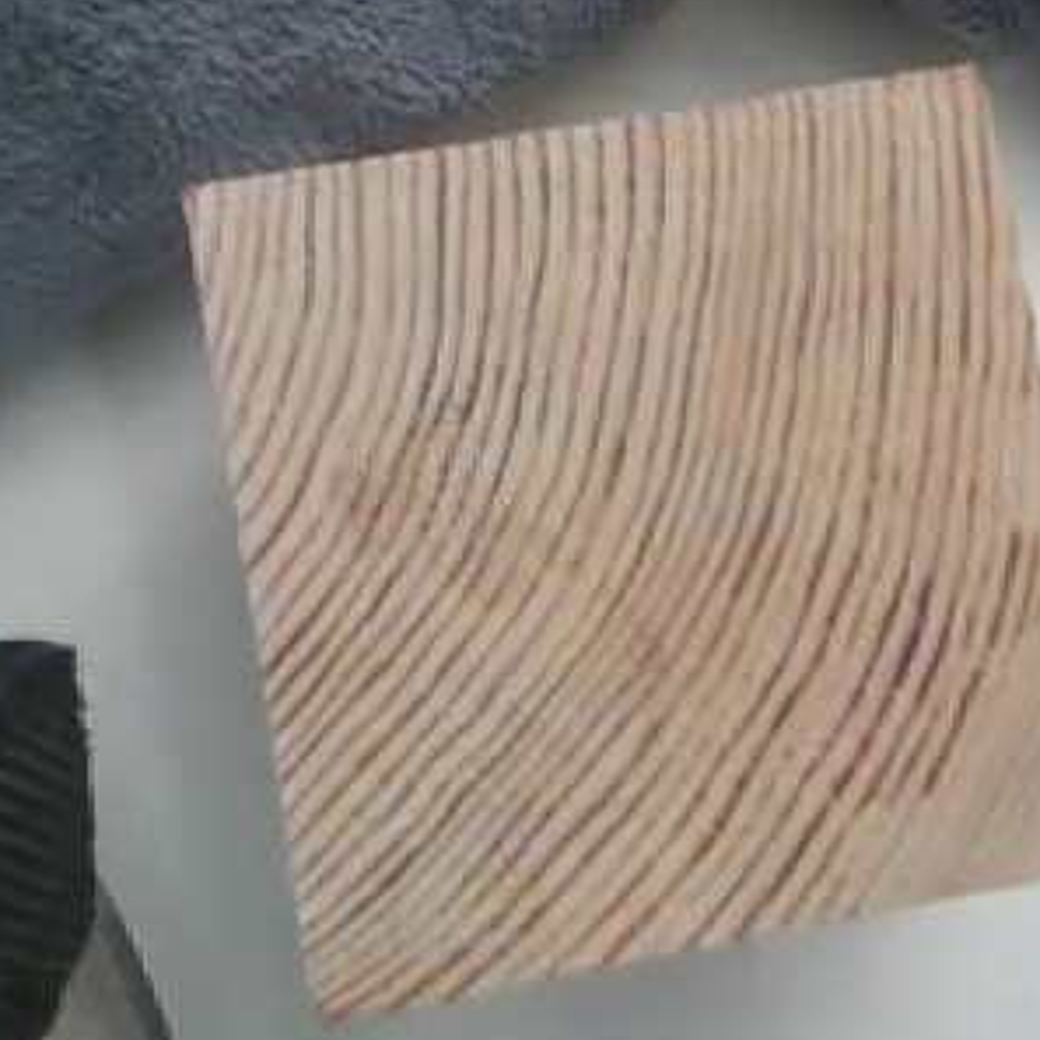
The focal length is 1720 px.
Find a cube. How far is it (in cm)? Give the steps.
Location: (656, 534)
Endpoints: (588, 123), (729, 941)
Span in pixels = √((729 − 588)² + (941 − 123)²) = 830 px
Actual span ≈ 7.8 cm
Distance = focal length × actual span / span in pixels = 1720 × 7.8 / 830 = 16.2 cm
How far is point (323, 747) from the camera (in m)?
0.16
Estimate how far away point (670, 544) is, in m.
0.16
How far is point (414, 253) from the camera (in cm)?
16.4
